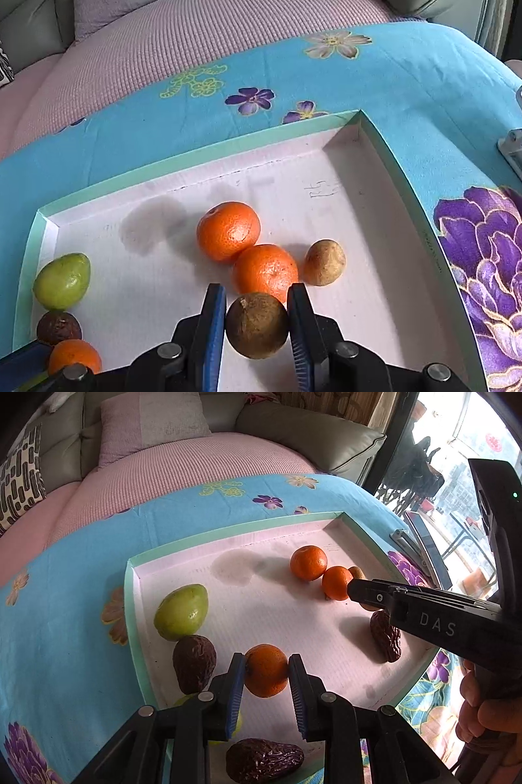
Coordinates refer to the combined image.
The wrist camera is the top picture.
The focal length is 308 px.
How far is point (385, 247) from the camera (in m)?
0.177
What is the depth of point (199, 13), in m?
0.435
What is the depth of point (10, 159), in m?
0.352
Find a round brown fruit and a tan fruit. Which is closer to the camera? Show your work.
Round brown fruit: pixel (257, 328), depth ≈ 10.3 cm
Tan fruit: pixel (323, 263), depth ≈ 16.1 cm
Depths: 10.3 < 16.1
Closer to the camera: round brown fruit
